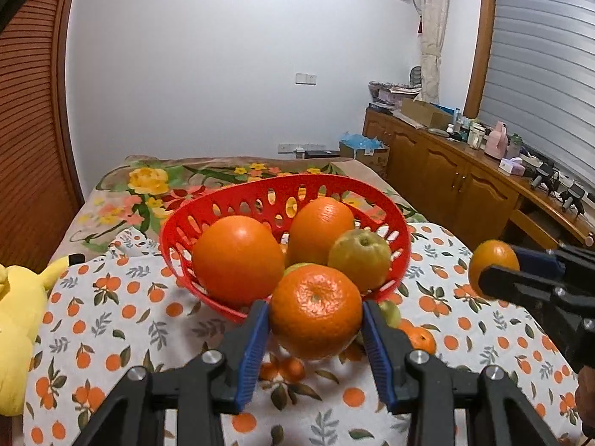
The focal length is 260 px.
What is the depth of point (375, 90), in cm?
195.1
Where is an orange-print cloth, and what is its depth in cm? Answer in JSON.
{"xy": [106, 340], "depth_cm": 20.2}
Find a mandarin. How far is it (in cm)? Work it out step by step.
Pixel: (315, 312)
Endpoints: (269, 312), (362, 312)
Size in pixels = 362 - 269 = 93 px
True size ≈ 4.1 cm
Depth = focal length · true size / size in pixels = 260 · 4.1 / 93 = 11.5 cm
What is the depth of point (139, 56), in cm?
119.3
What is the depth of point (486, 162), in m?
1.195
